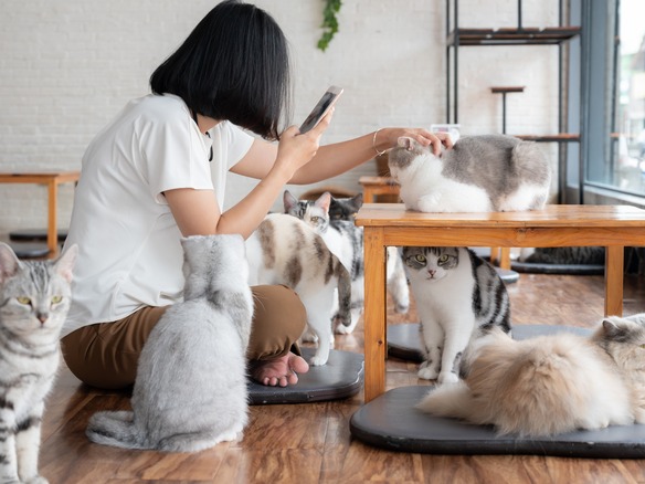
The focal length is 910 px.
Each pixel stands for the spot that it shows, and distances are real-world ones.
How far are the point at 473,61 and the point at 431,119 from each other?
1.88 ft

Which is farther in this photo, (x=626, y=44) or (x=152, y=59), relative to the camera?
(x=152, y=59)

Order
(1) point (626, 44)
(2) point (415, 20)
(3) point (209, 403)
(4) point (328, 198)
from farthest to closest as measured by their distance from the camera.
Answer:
(2) point (415, 20), (1) point (626, 44), (4) point (328, 198), (3) point (209, 403)

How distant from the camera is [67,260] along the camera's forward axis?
184cm

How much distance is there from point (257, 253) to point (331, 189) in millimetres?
3942

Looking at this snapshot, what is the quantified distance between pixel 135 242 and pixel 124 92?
5.45m

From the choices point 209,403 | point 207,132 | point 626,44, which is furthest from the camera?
point 626,44

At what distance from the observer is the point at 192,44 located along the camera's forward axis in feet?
7.60

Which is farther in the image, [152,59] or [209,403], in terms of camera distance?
[152,59]

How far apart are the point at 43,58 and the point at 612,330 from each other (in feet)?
20.9

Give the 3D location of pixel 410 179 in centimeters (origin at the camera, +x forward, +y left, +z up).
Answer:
(270, -26, 19)

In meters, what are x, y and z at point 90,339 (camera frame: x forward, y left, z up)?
(2.43, 0.62, -0.26)

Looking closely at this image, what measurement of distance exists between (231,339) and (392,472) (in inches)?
18.5

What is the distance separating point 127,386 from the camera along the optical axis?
261cm

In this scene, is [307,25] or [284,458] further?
[307,25]

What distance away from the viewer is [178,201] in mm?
2213

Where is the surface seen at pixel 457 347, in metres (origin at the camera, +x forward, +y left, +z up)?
(2.67, -0.40, -0.31)

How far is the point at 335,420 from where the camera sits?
2.38 m

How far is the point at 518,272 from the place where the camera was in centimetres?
536

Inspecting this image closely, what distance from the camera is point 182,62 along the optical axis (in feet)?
7.62

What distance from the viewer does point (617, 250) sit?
2940 mm

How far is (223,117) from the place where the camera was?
2.35 m

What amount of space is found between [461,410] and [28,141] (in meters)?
6.28
